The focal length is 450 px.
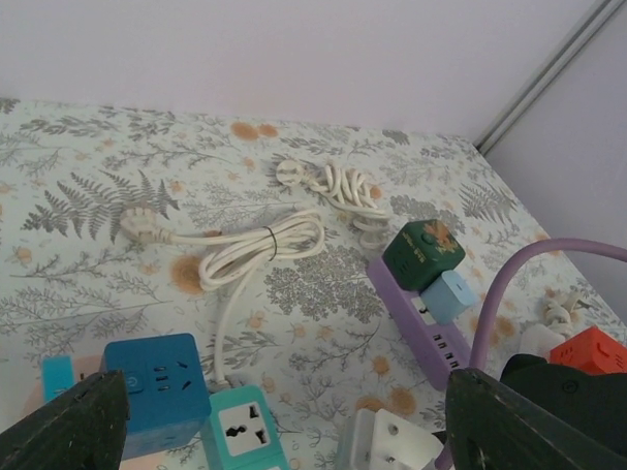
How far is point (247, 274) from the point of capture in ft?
1.442

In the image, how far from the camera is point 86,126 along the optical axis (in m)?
0.504

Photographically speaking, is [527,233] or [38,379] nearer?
[38,379]

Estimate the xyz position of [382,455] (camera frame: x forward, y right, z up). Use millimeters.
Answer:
(253, 38, -123)

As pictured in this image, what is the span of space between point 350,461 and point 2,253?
1.093 feet

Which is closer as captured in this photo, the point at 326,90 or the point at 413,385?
the point at 413,385

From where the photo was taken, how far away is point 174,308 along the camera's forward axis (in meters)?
0.406

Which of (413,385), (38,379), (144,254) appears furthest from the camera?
(413,385)

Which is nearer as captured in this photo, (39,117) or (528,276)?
(39,117)

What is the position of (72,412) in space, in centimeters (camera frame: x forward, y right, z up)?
(7.1, -4.0, -2.9)

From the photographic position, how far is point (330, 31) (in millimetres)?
591

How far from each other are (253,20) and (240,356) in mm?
392

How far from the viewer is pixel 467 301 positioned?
1.565 feet

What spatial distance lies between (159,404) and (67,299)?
0.164 metres

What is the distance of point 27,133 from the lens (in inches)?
18.15

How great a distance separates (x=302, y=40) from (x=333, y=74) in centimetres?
8.3

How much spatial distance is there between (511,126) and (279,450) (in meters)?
0.793

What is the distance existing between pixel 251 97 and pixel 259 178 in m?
0.134

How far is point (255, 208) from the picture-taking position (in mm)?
538

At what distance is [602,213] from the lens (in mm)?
780

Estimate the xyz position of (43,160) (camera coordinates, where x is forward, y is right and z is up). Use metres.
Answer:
(0.448, -0.285, 0.079)

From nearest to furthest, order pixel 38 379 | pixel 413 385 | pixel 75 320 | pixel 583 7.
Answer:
pixel 38 379
pixel 75 320
pixel 413 385
pixel 583 7

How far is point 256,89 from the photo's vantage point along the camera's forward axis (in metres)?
0.619
